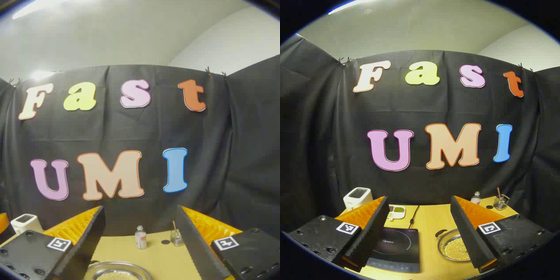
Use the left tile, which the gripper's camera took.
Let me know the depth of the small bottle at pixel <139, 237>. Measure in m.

Around 0.564 meters.

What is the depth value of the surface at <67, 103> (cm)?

Somewhere near 77.0 centimeters.

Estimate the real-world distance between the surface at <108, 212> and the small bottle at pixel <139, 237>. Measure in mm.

About 265 millimeters.

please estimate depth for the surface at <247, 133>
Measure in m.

0.776 meters or so.

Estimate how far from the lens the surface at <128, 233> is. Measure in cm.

It's roughly 73.0 centimeters from the lens.

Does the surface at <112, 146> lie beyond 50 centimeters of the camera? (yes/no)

Yes

